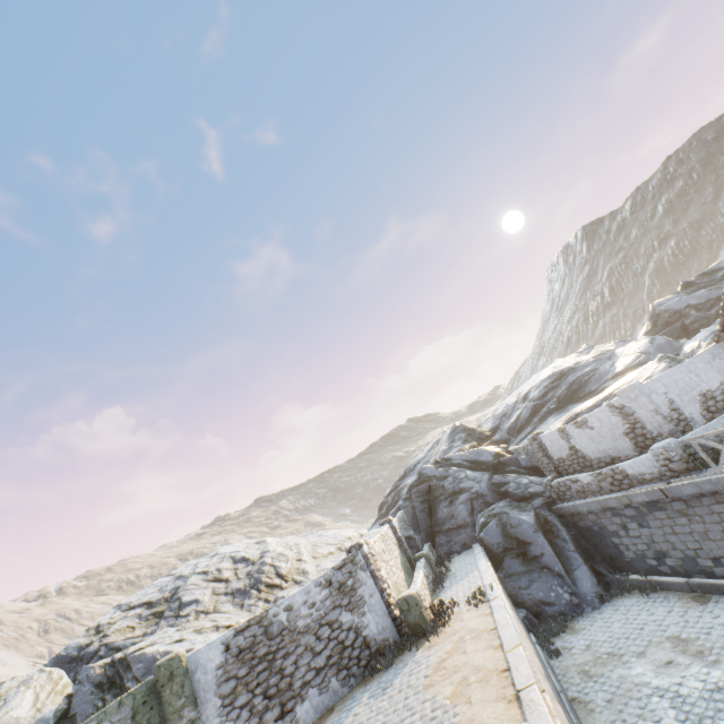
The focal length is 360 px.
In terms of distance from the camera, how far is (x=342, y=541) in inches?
950

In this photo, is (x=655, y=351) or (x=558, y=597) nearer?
(x=558, y=597)

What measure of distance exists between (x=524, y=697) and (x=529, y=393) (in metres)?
27.0

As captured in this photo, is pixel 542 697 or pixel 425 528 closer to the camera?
pixel 542 697

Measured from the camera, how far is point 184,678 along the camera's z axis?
927cm

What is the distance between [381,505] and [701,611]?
2386 cm

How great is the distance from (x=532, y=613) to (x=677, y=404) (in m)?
10.4

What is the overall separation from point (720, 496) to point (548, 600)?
7.76 meters

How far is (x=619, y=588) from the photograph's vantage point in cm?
1423

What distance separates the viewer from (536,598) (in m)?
15.1

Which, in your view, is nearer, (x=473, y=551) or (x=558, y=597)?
(x=558, y=597)

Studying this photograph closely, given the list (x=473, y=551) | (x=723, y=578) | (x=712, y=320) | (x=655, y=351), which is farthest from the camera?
(x=712, y=320)

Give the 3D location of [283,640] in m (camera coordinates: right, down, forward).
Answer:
(-2.26, 8.00, 10.39)

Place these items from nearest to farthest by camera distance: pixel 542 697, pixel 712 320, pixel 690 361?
1. pixel 542 697
2. pixel 690 361
3. pixel 712 320

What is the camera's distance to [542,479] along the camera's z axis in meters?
18.9

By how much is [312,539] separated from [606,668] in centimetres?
1931

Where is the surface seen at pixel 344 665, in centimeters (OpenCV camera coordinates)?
(-51, 883, 1052)

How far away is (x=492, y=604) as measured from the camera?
10.2 m

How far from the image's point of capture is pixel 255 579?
17234 mm

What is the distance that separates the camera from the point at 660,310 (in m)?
30.5

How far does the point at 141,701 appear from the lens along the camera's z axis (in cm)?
891

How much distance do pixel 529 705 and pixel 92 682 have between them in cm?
1302

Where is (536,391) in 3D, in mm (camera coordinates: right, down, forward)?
(13979, 2398, 28953)
